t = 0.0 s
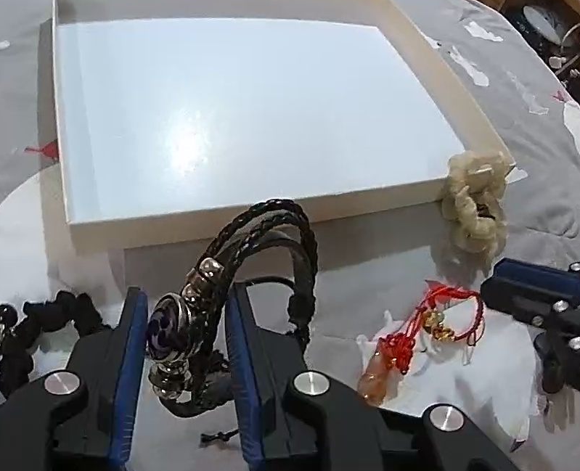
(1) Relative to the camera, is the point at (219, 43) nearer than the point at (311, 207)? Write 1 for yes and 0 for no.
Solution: 0
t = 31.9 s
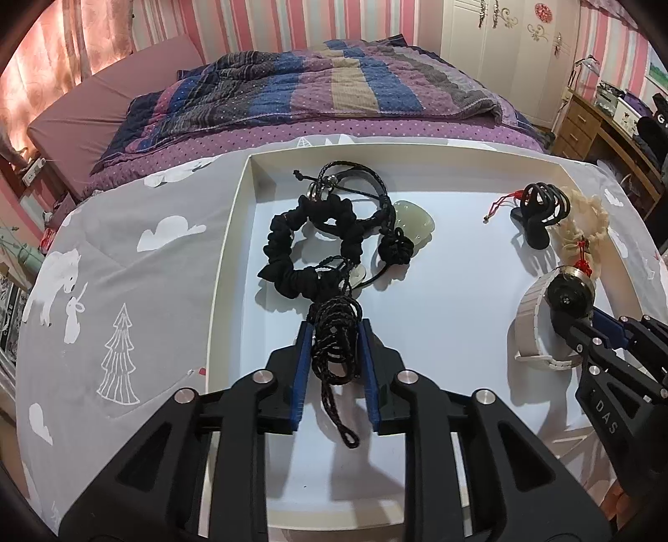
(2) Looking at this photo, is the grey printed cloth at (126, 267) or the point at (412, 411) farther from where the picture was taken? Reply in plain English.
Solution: Between the grey printed cloth at (126, 267) and the point at (412, 411), the object deeper in the scene is the grey printed cloth at (126, 267).
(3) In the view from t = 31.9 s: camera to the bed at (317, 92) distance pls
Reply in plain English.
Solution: From the lens, the bed at (317, 92) is about 858 mm away.
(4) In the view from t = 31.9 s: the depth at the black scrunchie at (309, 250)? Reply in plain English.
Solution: The z-distance from the camera to the black scrunchie at (309, 250) is 173 mm.
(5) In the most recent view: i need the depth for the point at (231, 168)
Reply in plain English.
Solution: In camera coordinates, the point at (231, 168) has a depth of 236 mm.
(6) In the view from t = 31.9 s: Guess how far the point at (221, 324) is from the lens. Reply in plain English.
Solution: The point at (221, 324) lies at roughly 122 mm from the camera.
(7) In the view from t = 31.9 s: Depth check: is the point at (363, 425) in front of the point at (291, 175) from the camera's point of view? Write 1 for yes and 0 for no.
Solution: 1
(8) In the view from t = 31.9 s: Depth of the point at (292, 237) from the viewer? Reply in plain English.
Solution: Along the camera's viewing axis, the point at (292, 237) is 162 mm out.
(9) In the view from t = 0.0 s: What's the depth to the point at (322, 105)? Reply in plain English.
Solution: In camera coordinates, the point at (322, 105) has a depth of 335 mm.
